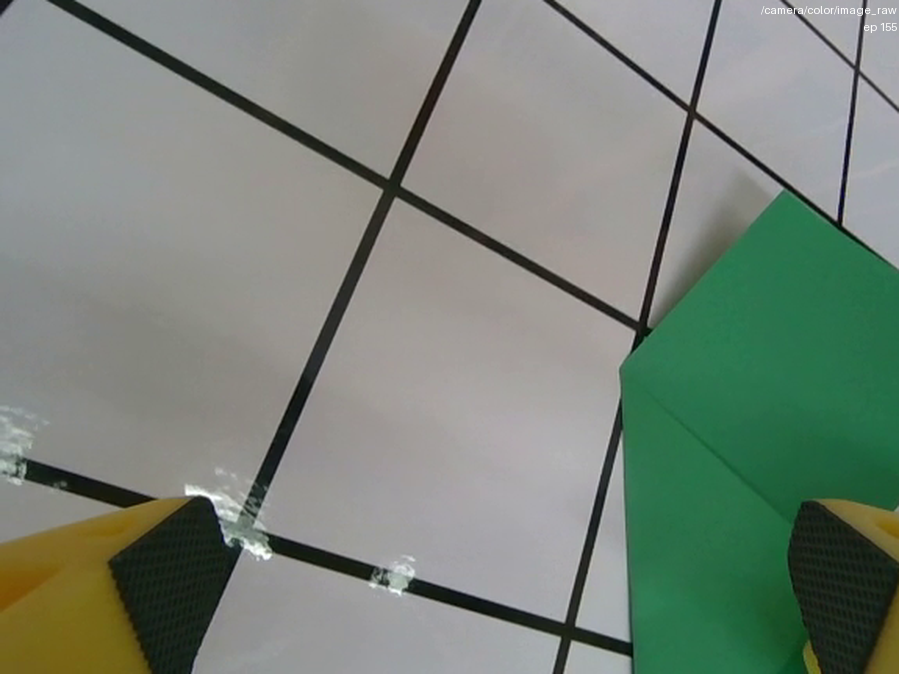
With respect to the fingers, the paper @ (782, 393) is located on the right.
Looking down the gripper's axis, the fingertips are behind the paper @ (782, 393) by 10.8cm.
